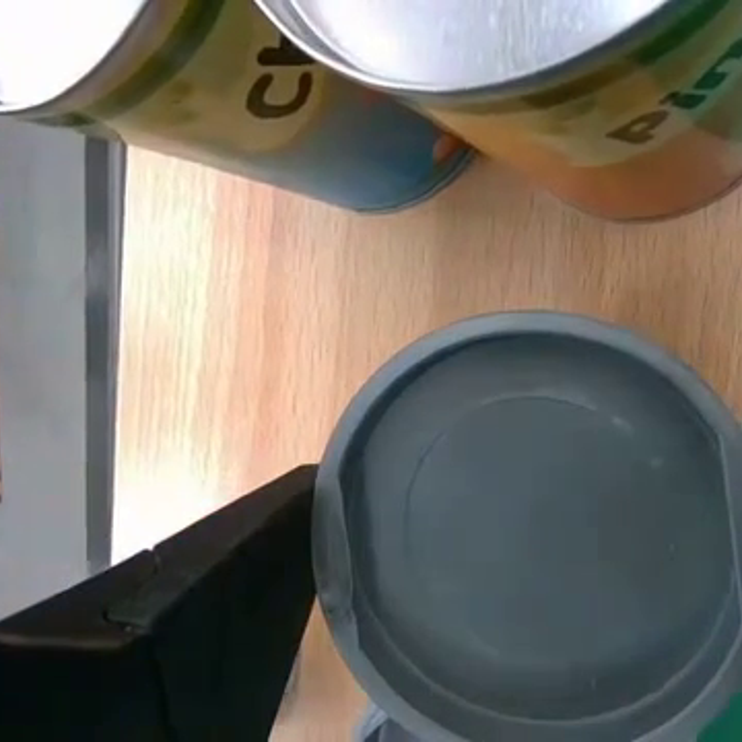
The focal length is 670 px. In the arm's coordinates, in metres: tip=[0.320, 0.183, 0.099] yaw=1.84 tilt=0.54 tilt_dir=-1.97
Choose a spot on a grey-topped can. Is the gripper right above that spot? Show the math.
Grey-topped can: at (545, 524)
Where the gripper would land: (533, 493)
Error right in the picture ≈ 0.007 m
Error up in the picture ≈ -0.002 m
Picture right, in the arm's axes = (cos(yaw), sin(yaw)) = (cos(1.84), sin(1.84)) = (-0.266, 0.964)
Picture up, in the arm's axes = (-sin(yaw), cos(yaw)) = (-0.964, -0.266)
Move = error right * picture right + error up * picture up = 0.007 * (-0.266, 0.964) + (-0.002) * (-0.964, -0.266) = (0.000, 0.007) m
New position = tip + move = (0.320, 0.183) + (0.000, 0.007) = (0.320, 0.190) m
Distance to move = sqrt(0.000^2 + 0.007^2) = 0.007 m
Lined up (within 0.02 m)? 0.007 < 0.02, so yes
